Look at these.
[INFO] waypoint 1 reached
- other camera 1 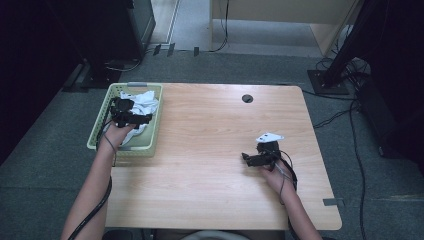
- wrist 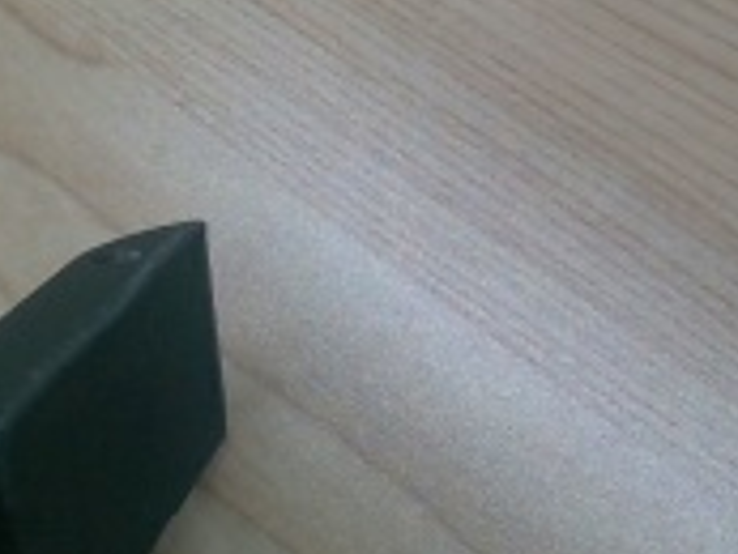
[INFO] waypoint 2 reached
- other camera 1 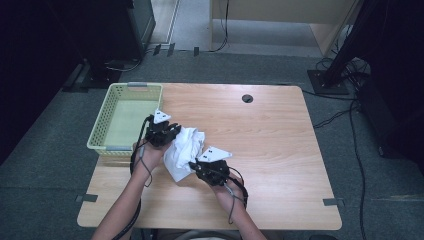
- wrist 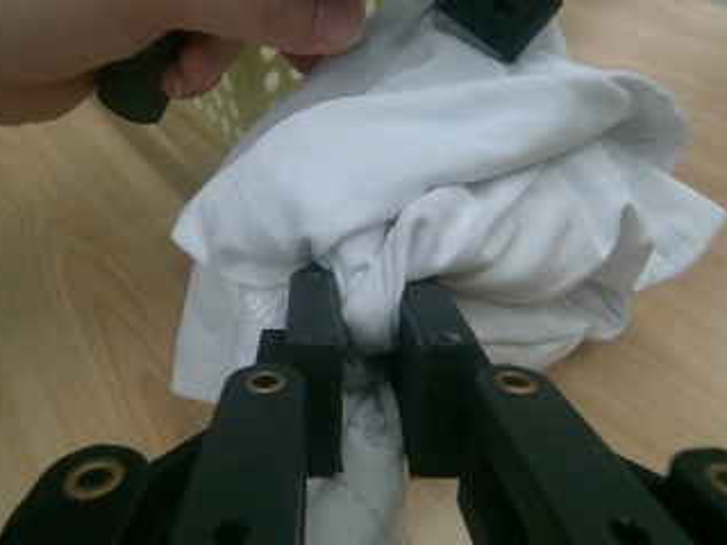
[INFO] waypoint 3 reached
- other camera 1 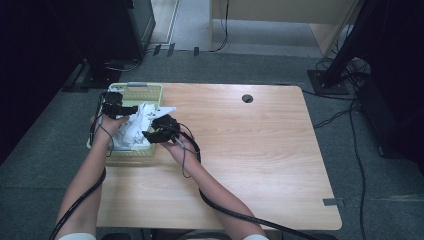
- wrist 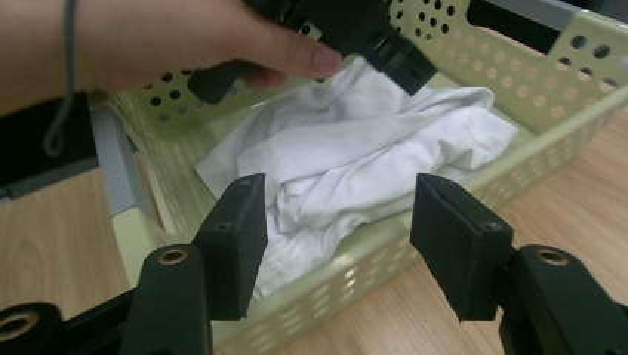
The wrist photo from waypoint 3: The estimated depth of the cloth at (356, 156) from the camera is 0.202 m.
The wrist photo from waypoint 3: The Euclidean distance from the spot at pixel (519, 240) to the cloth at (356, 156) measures 0.113 m.
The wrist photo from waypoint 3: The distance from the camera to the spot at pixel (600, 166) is 0.231 m.
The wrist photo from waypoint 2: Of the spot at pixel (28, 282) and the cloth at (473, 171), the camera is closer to the cloth at (473, 171).
